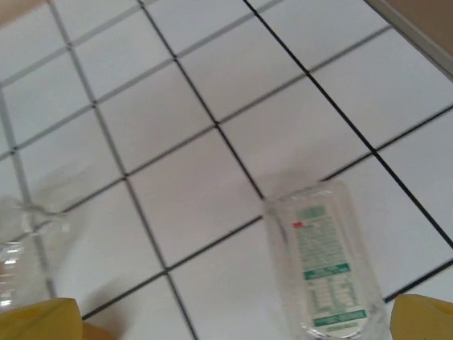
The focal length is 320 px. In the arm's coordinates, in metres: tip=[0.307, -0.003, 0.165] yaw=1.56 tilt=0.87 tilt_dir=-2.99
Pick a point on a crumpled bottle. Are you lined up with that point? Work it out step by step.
Crumpled bottle: at (19, 241)
Where the gripper would land if it went straight down: (275, 320)
Error right in the image ~ -0.234 m
Error up in the image ~ 0.073 m
Image right, in the arm's axes = (cos(yaw), sin(yaw)) = (cos(1.56), sin(1.56)) = (0.011, 1.000)
Image up, in the arm's axes = (-sin(yaw), cos(yaw)) = (-1.000, 0.011)
Move = error right * image right + error up * image up = -0.234 * (0.011, 1.000) + 0.073 * (-1.000, 0.011) = (-0.076, -0.233) m
Goal = tip + move = (0.307, -0.003) + (-0.076, -0.233) = (0.231, -0.236) m
Distance to move = sqrt((-0.076)**2 + (-0.233)**2) = 0.245 m
Lined up (within 0.02 m)? 0.245 >= 0.02, so no
